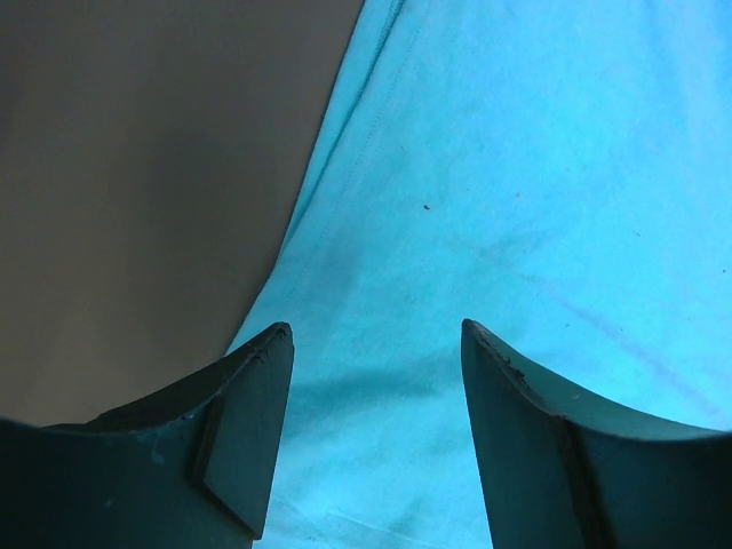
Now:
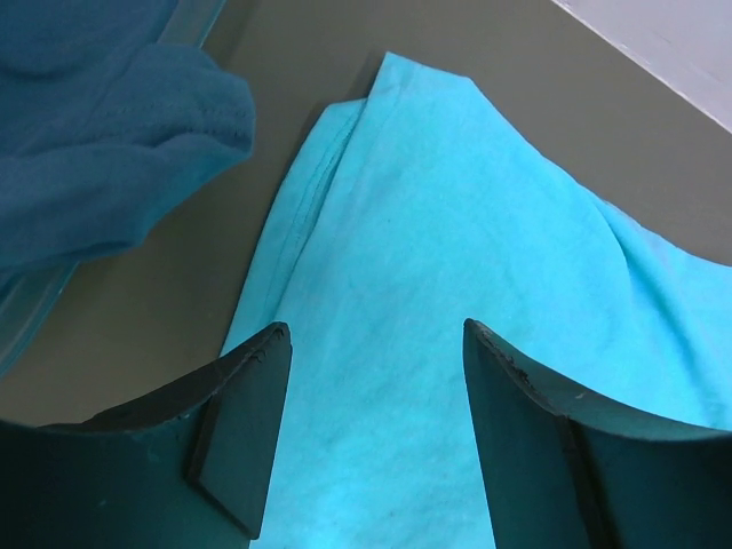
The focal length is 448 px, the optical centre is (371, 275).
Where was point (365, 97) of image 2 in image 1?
out of view
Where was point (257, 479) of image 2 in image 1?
on the gripper
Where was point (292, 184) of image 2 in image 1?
out of view
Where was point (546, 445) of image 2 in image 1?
on the gripper
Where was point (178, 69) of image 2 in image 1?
out of view
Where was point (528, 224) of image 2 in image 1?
out of view
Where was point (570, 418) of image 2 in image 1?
on the gripper
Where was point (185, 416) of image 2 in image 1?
on the gripper
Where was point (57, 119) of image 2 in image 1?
out of view
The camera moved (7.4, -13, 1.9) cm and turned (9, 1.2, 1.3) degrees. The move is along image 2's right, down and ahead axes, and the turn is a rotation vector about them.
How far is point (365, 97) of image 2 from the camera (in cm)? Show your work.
Match in image 1: out of view, so can't triangulate
Depth: about 23.8 cm
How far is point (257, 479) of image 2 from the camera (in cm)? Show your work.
Match in image 1: it moves with the camera, so can't triangulate
Depth: about 11.0 cm
